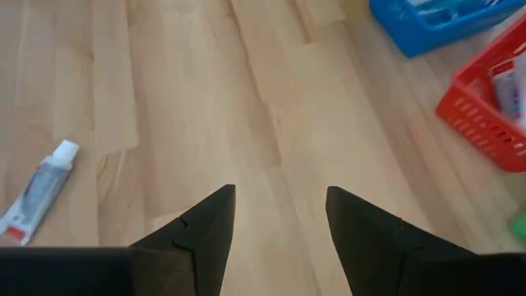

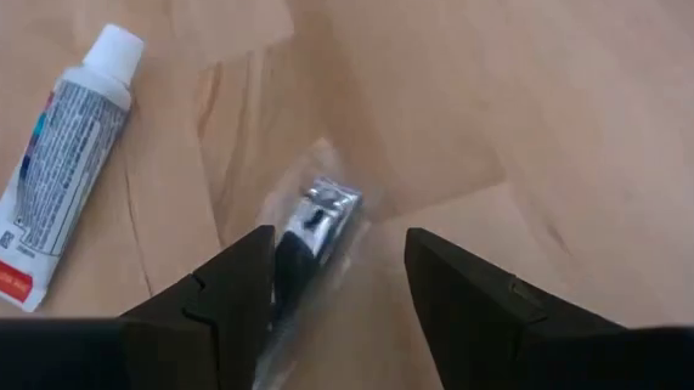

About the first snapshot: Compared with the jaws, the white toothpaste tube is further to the left in the image.
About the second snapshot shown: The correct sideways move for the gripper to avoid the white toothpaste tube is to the right.
